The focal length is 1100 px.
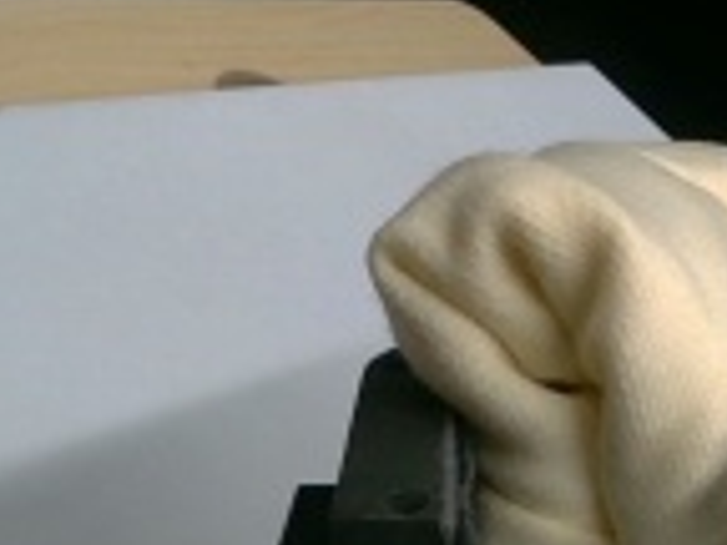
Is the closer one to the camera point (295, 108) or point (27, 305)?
point (27, 305)

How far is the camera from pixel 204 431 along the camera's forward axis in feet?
1.109

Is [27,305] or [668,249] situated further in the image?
[27,305]

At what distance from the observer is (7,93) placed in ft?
1.507

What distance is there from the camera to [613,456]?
85mm

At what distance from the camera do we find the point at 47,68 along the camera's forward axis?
484mm

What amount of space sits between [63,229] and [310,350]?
91mm

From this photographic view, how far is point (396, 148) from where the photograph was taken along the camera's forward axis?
511mm

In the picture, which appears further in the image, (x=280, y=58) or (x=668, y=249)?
(x=280, y=58)

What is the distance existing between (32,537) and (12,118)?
0.179 meters

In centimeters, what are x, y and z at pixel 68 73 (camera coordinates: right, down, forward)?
(-12.3, -8.3, 48.7)

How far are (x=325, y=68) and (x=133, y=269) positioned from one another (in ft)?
0.790

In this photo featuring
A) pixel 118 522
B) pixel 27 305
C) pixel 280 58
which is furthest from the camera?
pixel 280 58

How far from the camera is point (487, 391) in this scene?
8.9 centimetres

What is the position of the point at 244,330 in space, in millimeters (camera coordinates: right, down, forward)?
(-39, 20, 378)

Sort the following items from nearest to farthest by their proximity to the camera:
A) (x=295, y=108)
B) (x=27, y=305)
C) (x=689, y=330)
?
(x=689, y=330) → (x=27, y=305) → (x=295, y=108)

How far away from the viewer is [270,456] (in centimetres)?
34.0

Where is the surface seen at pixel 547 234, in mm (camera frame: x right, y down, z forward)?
(15, -3, 89)

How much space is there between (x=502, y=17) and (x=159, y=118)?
1106 mm

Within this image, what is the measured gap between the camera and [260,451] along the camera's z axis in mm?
340

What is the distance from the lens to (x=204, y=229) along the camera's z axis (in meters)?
0.410

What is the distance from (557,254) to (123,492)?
24.3cm

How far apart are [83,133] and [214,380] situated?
12.3cm
